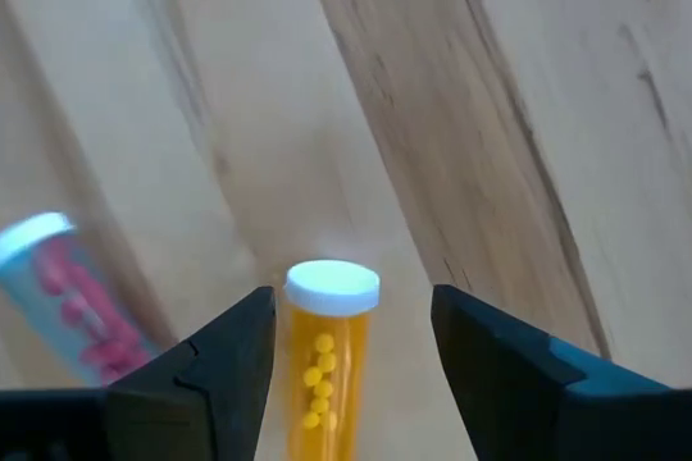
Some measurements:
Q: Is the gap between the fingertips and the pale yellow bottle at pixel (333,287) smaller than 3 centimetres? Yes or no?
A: Yes.
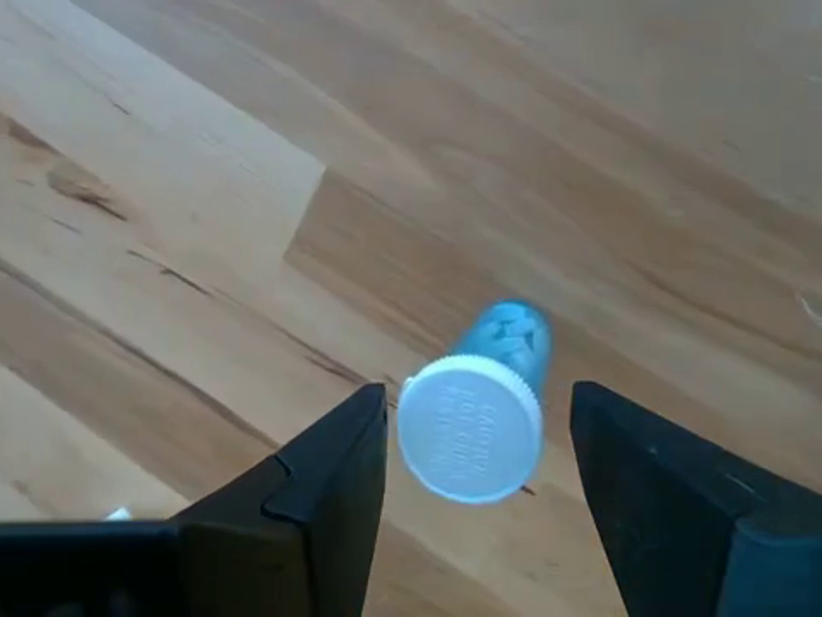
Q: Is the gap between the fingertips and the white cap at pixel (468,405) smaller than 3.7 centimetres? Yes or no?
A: Yes.
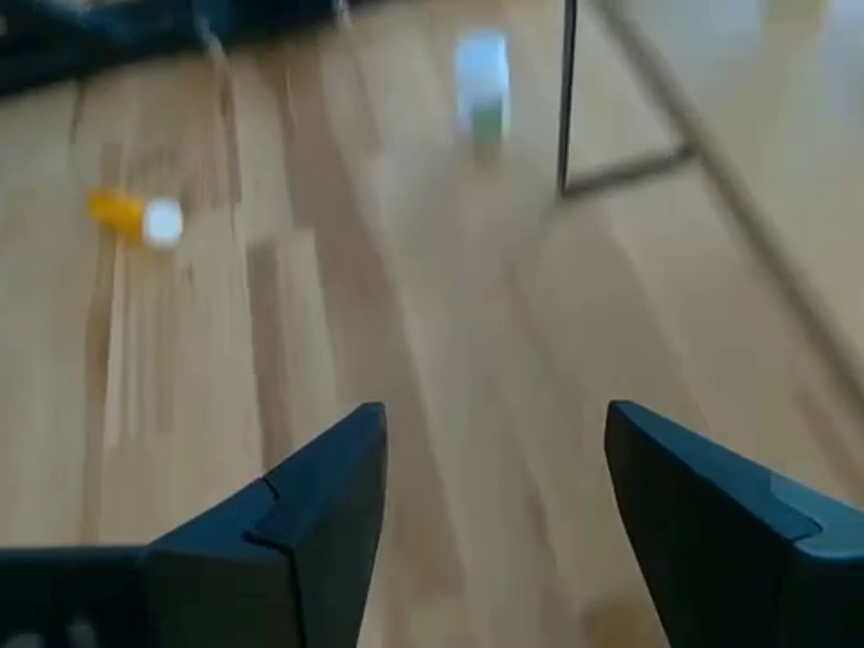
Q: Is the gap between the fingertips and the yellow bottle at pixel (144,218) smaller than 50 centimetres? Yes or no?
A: Yes.
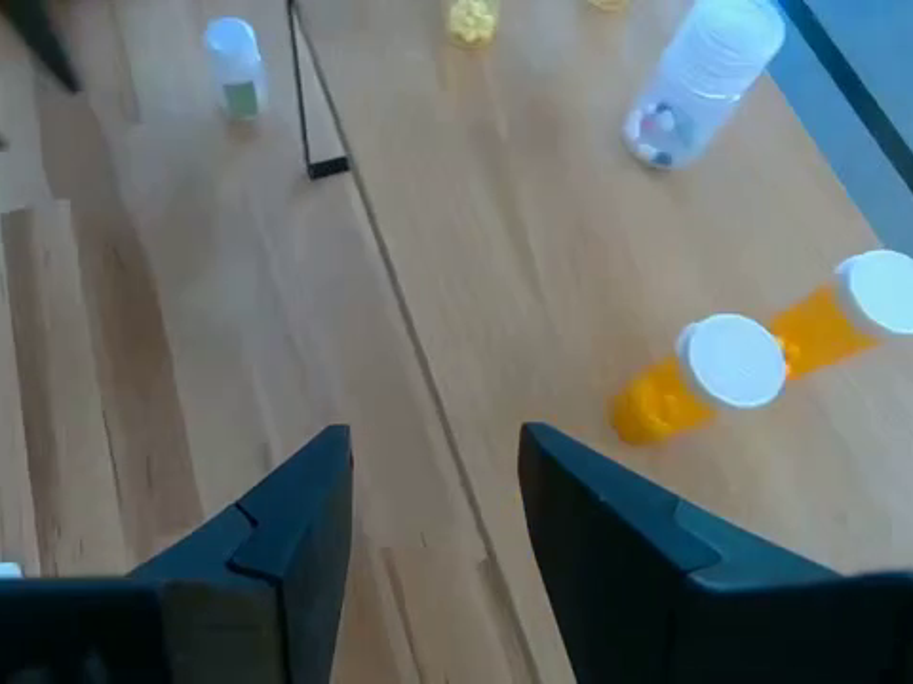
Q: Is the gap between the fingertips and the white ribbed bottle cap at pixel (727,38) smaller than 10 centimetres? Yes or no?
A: No.
